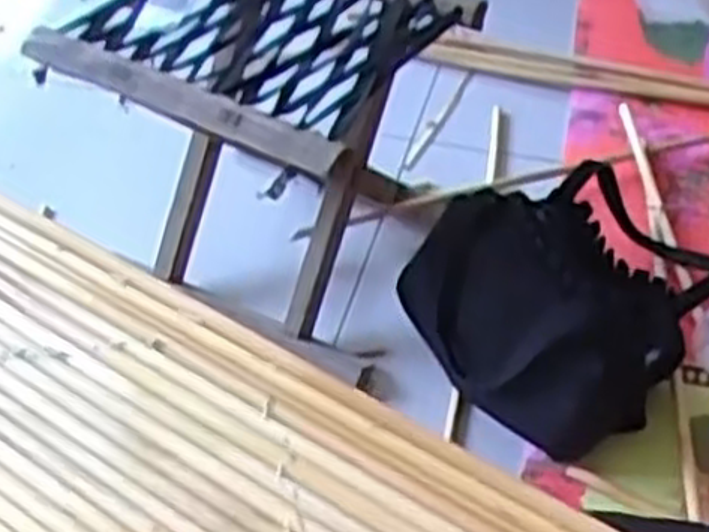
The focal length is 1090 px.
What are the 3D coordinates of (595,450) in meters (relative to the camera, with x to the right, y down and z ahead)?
(0.181, 0.139, 0.814)

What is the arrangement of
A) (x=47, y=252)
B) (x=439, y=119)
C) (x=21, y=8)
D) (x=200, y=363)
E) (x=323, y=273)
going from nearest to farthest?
(x=200, y=363) → (x=47, y=252) → (x=323, y=273) → (x=439, y=119) → (x=21, y=8)

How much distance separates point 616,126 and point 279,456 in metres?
0.83

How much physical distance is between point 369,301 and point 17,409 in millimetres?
631

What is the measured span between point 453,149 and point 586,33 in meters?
0.24

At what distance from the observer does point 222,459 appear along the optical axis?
325 mm

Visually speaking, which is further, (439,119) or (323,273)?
(439,119)

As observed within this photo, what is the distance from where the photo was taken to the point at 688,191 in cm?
101.1

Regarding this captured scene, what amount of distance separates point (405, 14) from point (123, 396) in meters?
0.56

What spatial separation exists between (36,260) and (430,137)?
755 mm

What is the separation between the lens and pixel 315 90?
77.1cm

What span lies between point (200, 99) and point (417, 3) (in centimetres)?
21.7

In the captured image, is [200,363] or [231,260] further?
[231,260]

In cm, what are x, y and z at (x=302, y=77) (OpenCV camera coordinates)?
(-3.7, -13.5, 78.4)

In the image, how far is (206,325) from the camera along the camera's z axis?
0.35 metres

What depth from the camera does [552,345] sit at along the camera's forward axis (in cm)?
75.0

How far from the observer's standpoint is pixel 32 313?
1.232 ft

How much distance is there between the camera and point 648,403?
83.4 cm

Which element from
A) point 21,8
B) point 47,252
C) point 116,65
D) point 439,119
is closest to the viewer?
point 47,252

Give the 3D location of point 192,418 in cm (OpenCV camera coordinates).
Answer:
(-4.9, 4.6, 33.6)

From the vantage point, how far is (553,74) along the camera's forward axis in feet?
3.78

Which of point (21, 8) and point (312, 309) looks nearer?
point (312, 309)

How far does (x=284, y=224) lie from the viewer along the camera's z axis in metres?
0.95
